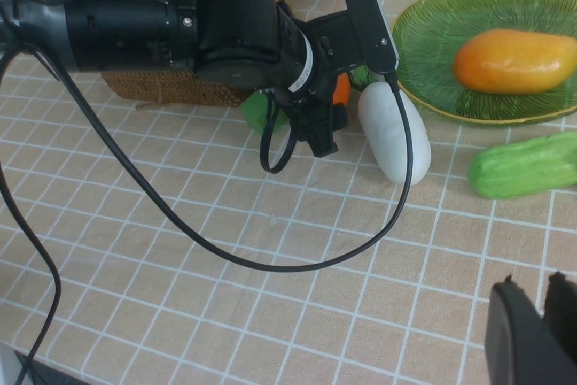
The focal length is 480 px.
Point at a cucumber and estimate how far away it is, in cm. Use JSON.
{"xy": [544, 163], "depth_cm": 41.7}
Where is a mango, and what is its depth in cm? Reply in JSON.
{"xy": [511, 62], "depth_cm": 46.1}
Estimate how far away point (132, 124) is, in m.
0.631
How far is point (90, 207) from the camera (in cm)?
56.9
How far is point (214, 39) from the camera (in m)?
0.284
